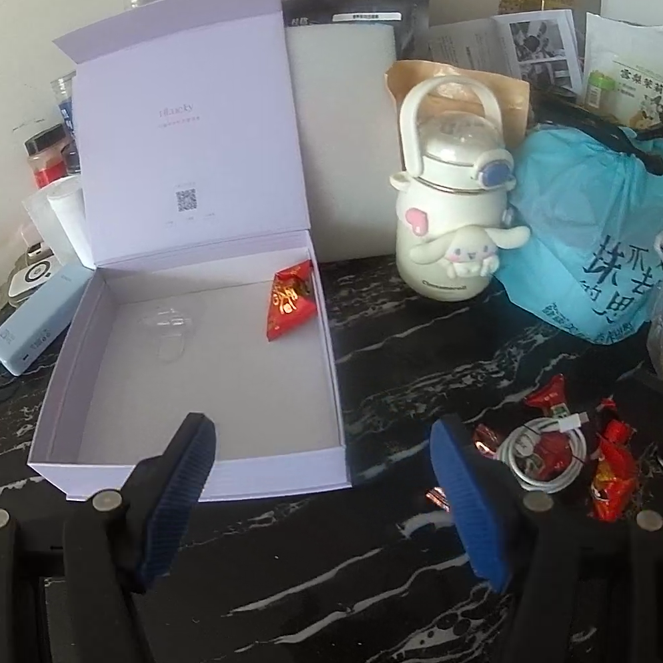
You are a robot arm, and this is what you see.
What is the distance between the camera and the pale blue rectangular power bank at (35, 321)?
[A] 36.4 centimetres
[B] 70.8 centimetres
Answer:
A
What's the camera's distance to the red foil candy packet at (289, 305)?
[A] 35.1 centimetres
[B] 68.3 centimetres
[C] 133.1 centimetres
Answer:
A
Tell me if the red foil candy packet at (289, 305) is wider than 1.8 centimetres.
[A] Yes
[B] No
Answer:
A
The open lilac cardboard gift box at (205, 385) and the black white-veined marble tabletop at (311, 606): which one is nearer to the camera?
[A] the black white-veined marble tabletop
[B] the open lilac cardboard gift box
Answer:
A
